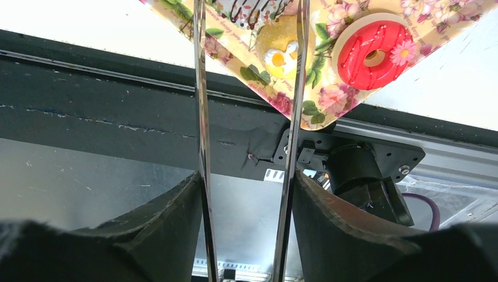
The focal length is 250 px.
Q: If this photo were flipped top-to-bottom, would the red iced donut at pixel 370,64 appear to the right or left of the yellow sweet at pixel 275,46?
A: right
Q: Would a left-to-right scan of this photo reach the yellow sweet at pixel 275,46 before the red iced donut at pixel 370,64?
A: yes
